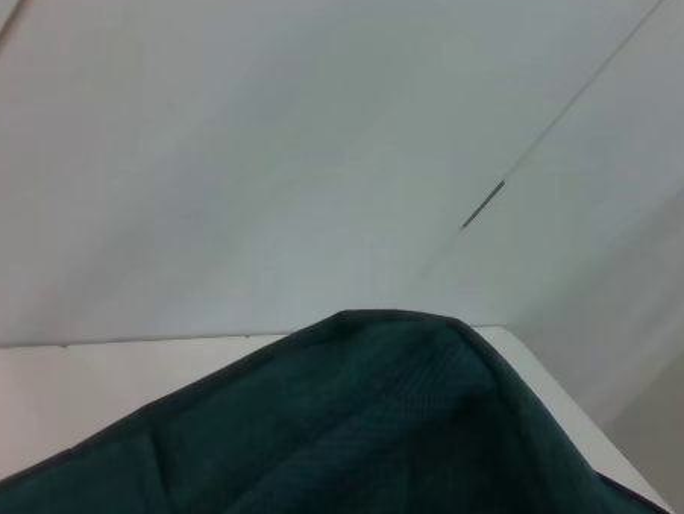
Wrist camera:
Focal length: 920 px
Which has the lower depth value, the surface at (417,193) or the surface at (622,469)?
The surface at (417,193)
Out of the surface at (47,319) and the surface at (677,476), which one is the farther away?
The surface at (677,476)
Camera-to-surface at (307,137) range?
442 millimetres
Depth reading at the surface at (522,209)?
671 millimetres
